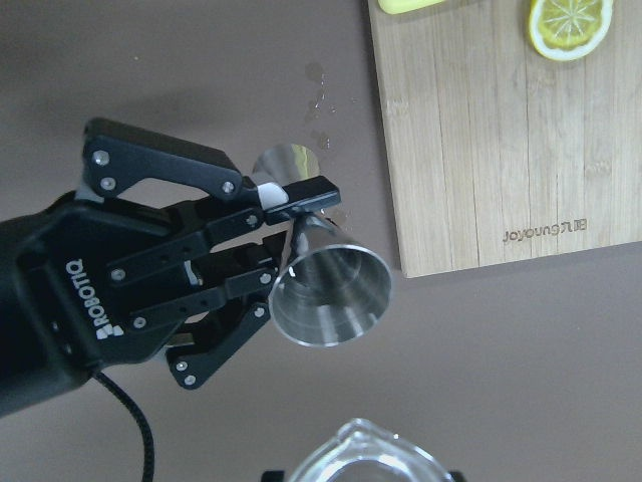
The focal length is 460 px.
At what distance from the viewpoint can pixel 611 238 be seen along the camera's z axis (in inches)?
15.42

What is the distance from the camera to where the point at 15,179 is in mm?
377

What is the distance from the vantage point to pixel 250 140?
37.4cm

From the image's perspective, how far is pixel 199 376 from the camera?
22.4 cm

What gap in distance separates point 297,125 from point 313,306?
0.214 meters

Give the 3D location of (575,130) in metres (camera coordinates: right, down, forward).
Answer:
(0.198, -0.085, 0.362)

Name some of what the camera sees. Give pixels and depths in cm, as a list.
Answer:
- metal jigger (331,297): 19.8 cm

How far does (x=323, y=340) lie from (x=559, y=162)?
283 mm

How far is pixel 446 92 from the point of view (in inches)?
13.79

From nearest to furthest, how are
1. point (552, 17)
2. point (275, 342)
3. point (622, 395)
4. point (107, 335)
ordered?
1. point (107, 335)
2. point (552, 17)
3. point (275, 342)
4. point (622, 395)

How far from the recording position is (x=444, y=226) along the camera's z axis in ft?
1.261

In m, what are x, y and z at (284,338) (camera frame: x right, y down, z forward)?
(-0.035, 0.092, 0.431)

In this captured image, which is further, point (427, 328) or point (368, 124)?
point (427, 328)

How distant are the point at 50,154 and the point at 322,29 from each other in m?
0.237

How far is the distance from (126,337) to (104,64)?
0.808 ft

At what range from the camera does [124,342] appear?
202 mm

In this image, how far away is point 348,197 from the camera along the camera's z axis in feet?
1.283

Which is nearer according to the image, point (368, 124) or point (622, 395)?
point (368, 124)
